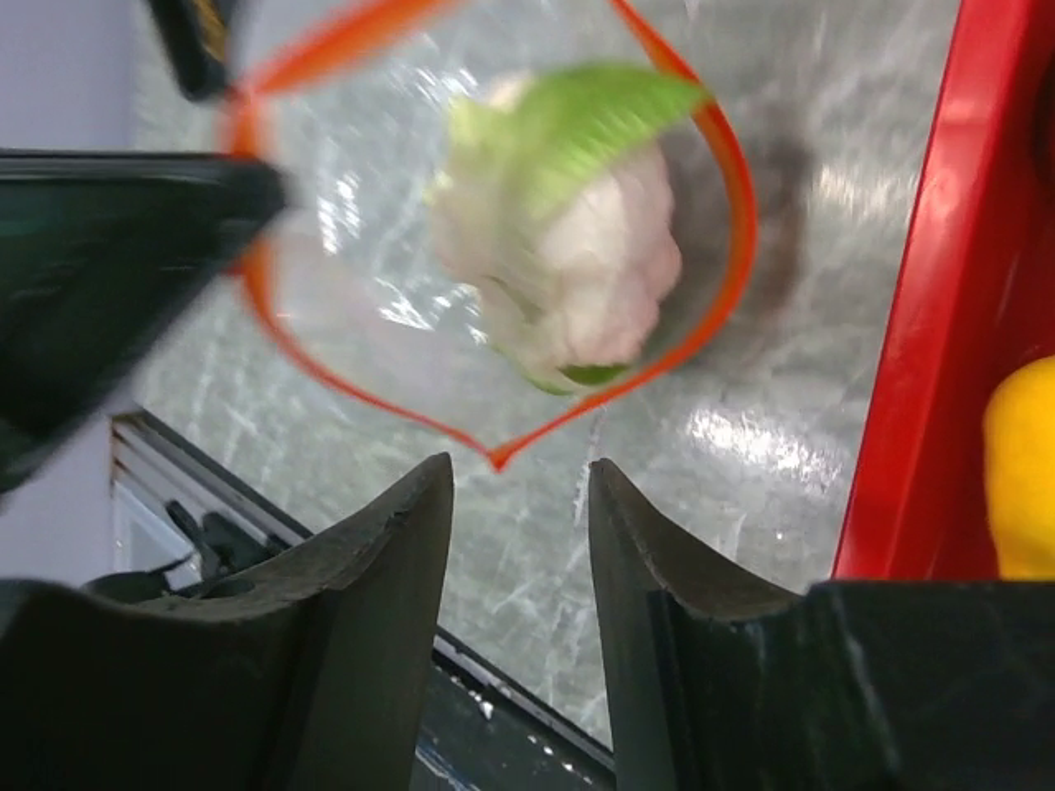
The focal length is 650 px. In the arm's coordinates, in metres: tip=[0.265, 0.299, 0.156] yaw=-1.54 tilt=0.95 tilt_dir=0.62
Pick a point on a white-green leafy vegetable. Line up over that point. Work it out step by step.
White-green leafy vegetable: pixel (551, 196)
Spot straight below the gripper: (752, 399)
Offset right in the image ≈ -0.025 m
Offset up in the image ≈ 0.070 m
Image right, in the arm's axes = (cos(yaw), sin(yaw)) = (cos(-1.54), sin(-1.54)) = (0.031, -1.000)
Image up, in the arm's axes = (-sin(yaw), cos(yaw)) = (1.000, 0.031)
Move = offset right × image right + offset up × image up = -0.025 × (0.031, -1.000) + 0.070 × (1.000, 0.031) = (0.069, 0.027) m
New position = tip + move = (0.265, 0.299) + (0.069, 0.027) = (0.334, 0.326) m
Length of the move = √(0.069² + 0.027²) = 0.074 m
Already lined up (within 0.02 m)? 0.074 ≥ 0.02, so no
